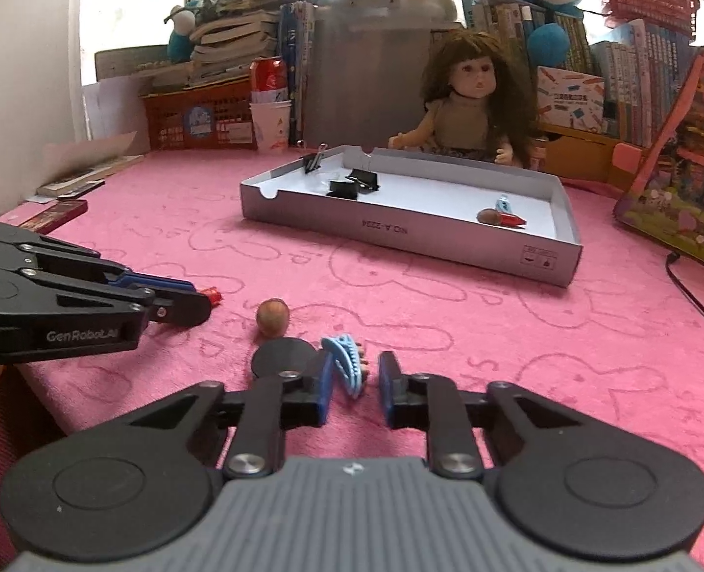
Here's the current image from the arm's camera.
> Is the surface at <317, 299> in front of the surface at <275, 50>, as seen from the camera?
Yes
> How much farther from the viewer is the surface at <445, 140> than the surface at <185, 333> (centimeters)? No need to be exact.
Around 31cm deeper.
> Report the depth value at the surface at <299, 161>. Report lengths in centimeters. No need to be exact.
Roughly 42cm from the viewpoint.
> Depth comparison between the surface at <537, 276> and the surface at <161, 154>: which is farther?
The surface at <161, 154> is further.
